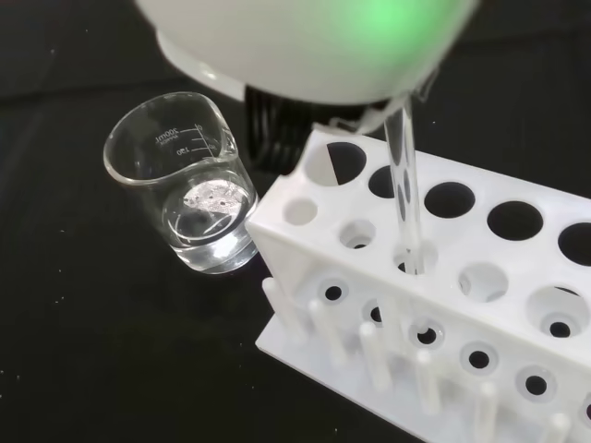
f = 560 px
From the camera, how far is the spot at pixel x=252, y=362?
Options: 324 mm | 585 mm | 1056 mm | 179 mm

324 mm

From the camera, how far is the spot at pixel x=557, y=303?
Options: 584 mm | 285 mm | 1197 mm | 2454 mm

285 mm

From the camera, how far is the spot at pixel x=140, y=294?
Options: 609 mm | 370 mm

370 mm

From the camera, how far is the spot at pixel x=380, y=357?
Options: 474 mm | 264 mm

264 mm

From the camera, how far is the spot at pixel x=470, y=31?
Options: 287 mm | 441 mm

441 mm

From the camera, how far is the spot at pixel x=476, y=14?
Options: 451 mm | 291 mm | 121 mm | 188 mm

451 mm

